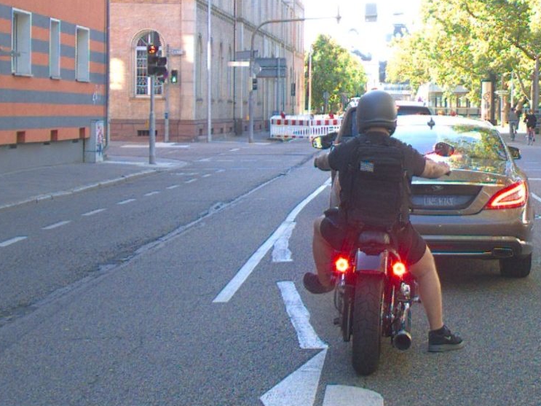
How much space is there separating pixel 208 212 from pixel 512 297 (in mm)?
9254

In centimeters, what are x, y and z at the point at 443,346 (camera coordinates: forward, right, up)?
(737, 108, -86)

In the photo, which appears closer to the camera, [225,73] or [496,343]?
[496,343]

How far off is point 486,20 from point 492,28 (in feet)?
5.74

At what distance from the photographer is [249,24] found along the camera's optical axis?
65.0 metres

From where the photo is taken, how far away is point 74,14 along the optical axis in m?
30.6

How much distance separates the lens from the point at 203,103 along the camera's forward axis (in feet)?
175

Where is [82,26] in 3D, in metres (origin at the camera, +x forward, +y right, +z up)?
(31.36, -4.88, 4.40)

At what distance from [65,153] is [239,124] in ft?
107

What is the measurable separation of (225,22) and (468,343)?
5254 centimetres

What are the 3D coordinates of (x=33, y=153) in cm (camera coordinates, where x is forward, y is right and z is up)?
(2827, -545, 113)

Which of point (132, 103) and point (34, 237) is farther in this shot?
point (132, 103)

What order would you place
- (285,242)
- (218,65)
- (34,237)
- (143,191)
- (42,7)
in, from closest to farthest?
(285,242), (34,237), (143,191), (42,7), (218,65)

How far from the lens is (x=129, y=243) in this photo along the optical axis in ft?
47.4

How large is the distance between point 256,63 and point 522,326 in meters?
59.4

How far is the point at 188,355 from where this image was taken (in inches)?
300

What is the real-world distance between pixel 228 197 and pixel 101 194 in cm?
286

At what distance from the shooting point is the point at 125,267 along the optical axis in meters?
12.1

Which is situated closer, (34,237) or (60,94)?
(34,237)

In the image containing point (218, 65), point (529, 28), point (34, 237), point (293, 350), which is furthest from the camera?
point (529, 28)

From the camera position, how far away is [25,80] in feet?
88.5

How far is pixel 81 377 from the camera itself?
718cm

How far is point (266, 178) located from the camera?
87.8 ft
